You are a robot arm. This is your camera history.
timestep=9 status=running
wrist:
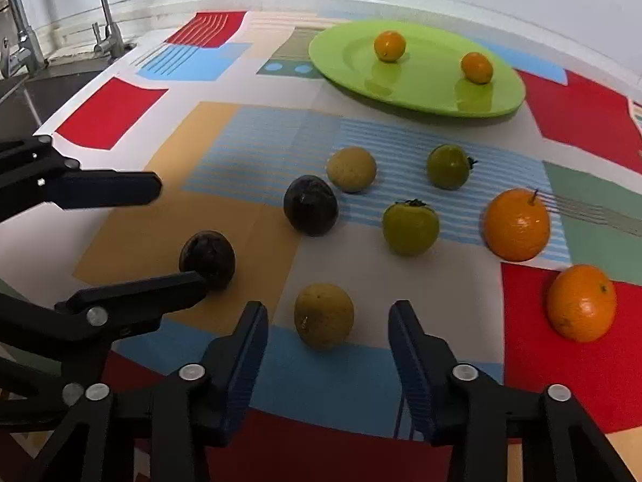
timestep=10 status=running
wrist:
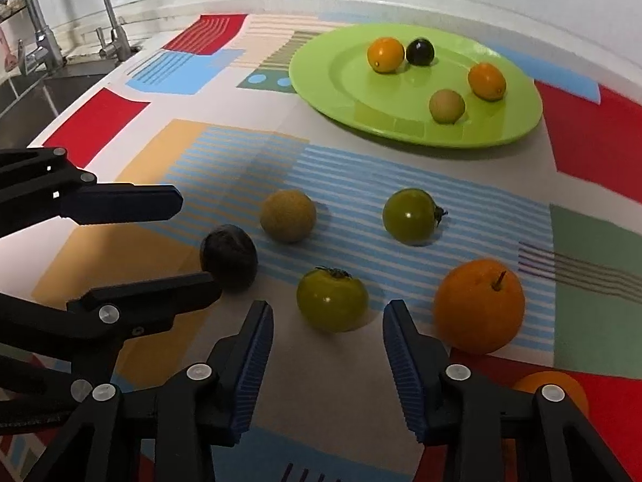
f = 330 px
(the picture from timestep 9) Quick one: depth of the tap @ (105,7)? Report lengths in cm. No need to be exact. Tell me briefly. Around 32 centimetres.
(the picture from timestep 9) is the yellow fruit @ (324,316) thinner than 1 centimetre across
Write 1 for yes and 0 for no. 0
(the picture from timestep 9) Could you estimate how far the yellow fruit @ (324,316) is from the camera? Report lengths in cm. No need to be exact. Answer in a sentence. Its depth is about 13 centimetres.
